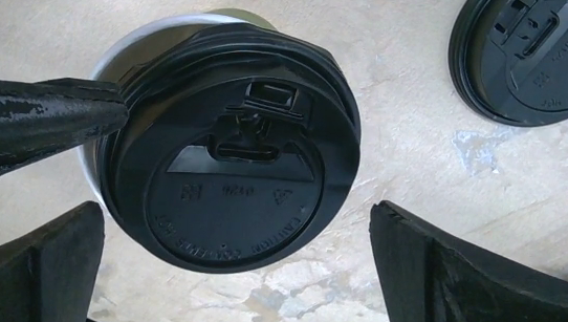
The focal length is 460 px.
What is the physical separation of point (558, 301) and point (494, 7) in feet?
0.613

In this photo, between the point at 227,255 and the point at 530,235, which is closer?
the point at 227,255

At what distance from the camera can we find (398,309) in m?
0.127

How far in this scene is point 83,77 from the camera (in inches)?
9.80

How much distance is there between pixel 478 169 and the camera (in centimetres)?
28.0

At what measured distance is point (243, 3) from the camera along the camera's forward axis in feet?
0.770

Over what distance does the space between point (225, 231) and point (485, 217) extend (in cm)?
20.3

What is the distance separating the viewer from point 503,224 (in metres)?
0.297

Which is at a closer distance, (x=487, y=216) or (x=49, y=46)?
(x=49, y=46)

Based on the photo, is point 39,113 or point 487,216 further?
point 487,216

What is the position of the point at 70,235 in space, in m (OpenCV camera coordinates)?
(-0.056, 0.020, 0.115)

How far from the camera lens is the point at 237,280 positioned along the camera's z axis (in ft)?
1.029

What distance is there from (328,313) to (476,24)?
209mm

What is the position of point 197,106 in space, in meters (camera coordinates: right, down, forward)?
(-0.024, -0.015, 0.123)

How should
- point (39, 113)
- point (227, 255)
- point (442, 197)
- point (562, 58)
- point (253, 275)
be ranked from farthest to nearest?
point (253, 275) → point (442, 197) → point (562, 58) → point (227, 255) → point (39, 113)

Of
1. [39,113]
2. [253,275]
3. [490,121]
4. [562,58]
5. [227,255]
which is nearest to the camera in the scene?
[39,113]

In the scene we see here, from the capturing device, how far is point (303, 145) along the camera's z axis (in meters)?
0.142

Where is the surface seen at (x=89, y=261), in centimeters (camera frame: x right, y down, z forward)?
(-5.8, 3.0, 13.0)

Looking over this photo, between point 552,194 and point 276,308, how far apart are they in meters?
0.191

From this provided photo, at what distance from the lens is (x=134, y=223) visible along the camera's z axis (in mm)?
142

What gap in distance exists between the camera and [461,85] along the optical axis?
249mm

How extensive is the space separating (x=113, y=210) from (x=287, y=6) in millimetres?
146
